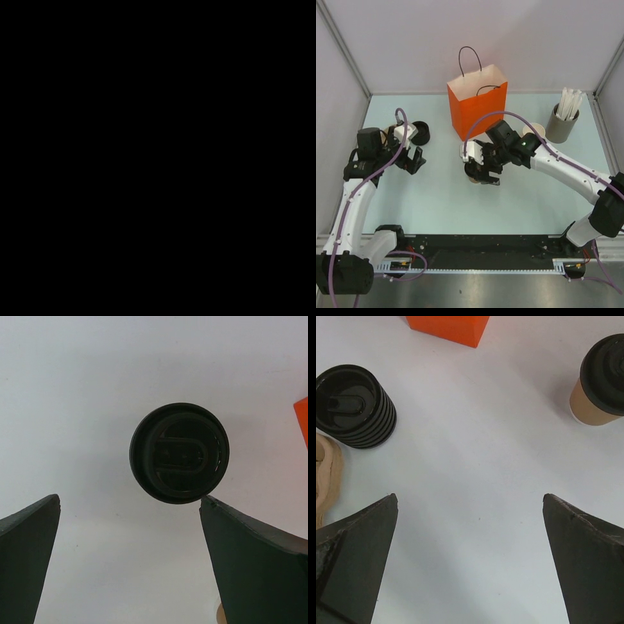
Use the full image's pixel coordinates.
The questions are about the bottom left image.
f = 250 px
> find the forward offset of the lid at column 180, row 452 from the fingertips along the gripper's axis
6.3 cm
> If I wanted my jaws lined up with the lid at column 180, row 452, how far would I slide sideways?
right: 4.2 cm
